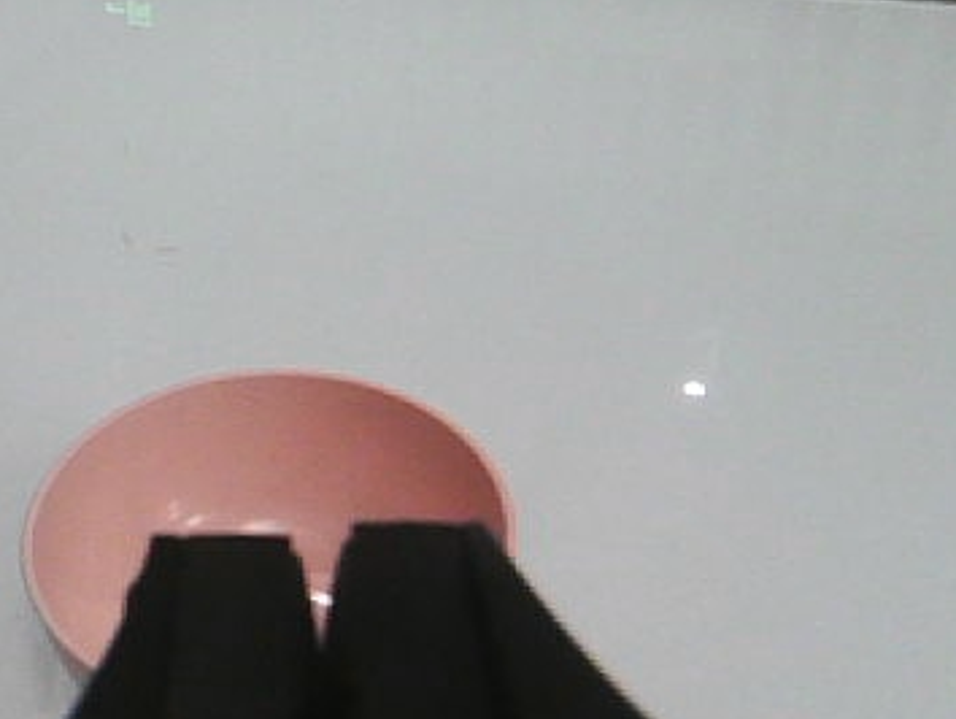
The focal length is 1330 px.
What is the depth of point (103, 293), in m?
0.57
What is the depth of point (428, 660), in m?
0.09
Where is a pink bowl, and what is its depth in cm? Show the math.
Pixel: (301, 458)
Edges: (24, 553), (476, 446)
Apparent size = √((476 − 24)² + (553 − 446)²) = 464 px
Real size ≈ 13.3 cm
Distance = focal length × real size ÷ apparent size = 1330 × 13.3 ÷ 464 = 38.1 cm
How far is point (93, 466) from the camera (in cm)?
39.8
